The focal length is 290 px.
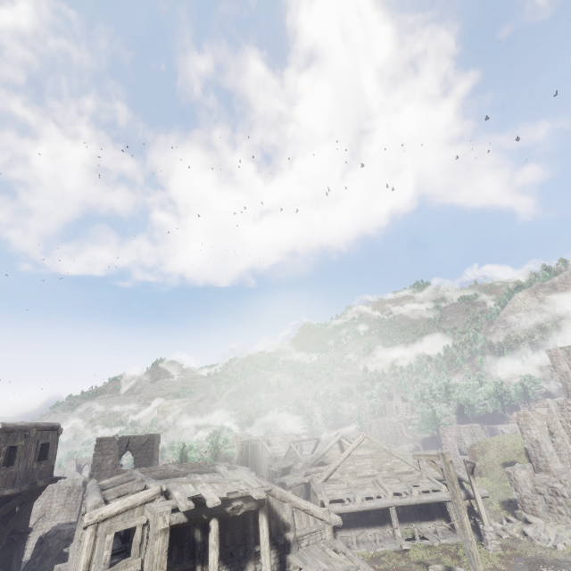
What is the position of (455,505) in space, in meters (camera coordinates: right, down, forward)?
(5.98, 7.73, 10.04)

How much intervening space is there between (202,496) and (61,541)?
723 inches

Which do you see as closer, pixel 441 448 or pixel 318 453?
pixel 318 453

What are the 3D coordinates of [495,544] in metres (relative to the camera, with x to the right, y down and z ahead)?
(12.44, 15.35, 16.91)

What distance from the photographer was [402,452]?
6309 centimetres

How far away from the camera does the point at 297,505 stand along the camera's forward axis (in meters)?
15.5

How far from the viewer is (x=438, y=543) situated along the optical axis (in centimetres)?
1838

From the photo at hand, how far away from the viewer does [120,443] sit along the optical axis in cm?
3250

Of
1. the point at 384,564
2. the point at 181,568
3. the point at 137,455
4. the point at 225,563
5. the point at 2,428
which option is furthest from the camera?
the point at 137,455

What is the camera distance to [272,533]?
14453mm

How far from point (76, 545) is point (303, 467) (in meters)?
24.4

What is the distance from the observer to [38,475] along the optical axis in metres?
16.2

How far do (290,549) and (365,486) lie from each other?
29.5ft

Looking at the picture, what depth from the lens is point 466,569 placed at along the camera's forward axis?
15.2m

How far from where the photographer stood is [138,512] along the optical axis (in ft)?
35.0

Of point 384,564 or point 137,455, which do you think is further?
point 137,455

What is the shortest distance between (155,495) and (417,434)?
77.4 metres

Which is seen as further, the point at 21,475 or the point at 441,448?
the point at 441,448

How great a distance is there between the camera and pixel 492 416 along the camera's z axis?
75.8m

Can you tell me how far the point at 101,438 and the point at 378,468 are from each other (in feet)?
84.5

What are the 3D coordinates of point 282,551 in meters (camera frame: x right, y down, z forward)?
(-0.16, 13.35, 14.31)

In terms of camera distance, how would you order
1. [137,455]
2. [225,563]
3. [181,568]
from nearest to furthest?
[181,568]
[225,563]
[137,455]

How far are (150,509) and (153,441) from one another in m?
33.3
